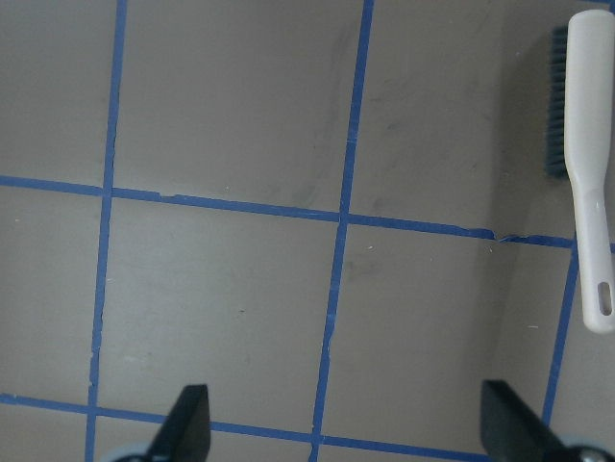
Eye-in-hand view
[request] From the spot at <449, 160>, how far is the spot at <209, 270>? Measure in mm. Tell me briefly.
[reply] Roughly 271 millimeters in a straight line.
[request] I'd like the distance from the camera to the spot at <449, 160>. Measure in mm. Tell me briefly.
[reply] 447 millimeters or so.
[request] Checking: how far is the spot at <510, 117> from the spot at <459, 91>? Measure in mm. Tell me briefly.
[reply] Best guess: 57 millimeters.
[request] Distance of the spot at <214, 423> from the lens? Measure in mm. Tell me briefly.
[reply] Close to 483 millimeters.
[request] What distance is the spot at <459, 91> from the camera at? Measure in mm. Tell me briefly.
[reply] I'd say 440 millimeters.
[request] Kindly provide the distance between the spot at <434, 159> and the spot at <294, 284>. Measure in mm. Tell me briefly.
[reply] The distance is about 192 millimeters.
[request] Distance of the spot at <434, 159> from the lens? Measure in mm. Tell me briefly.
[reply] Looks like 447 millimeters.
